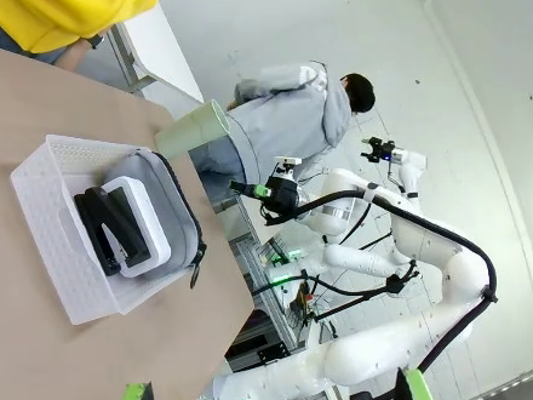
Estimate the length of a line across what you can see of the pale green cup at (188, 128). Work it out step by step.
True size ≈ 7.5 cm
Opposite edges: (183, 117), (198, 146)
Size in the image = sqrt((198 - 183)^2 + (146 - 117)^2) = 33 px
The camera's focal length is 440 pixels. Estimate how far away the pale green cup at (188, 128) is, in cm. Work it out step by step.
Depth = focal length * true size / size in the image = 440 * 7.5 / 33 = 100.0 cm
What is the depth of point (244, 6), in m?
2.806
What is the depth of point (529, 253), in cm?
309.7
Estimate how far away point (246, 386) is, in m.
1.022
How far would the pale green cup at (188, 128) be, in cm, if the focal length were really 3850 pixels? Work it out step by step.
Depth = focal length * true size / size in the image = 3850 * 7.5 / 33 = 875.0 cm
